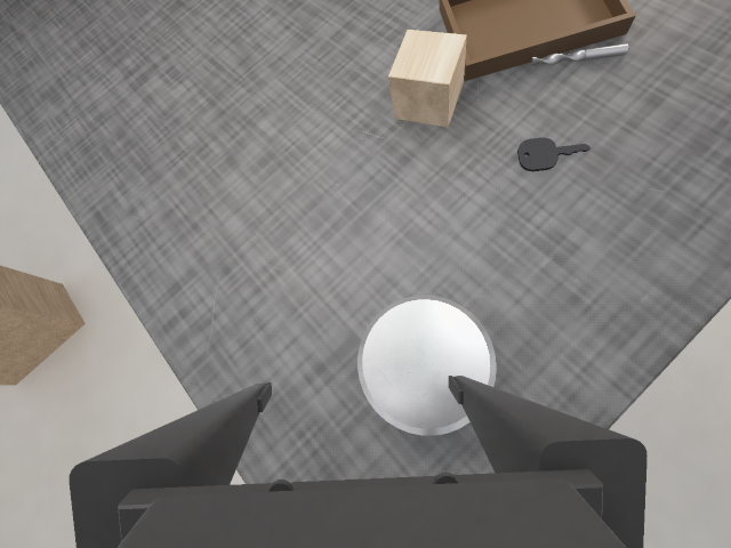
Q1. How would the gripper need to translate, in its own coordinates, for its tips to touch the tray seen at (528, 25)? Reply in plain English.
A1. 5.9 inches to the right, 9.8 inches up and 7.6 inches forward in the hand's frame.

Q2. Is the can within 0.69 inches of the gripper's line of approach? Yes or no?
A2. no

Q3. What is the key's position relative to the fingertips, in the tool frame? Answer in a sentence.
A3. It needs 5.7 inches to the right, 5.0 inches up and 5.5 inches forward.

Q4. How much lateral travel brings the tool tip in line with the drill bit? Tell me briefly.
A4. Something like 7.3 inches to the right.

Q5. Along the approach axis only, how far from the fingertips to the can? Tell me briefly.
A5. 2.7 inches from the fingertips.

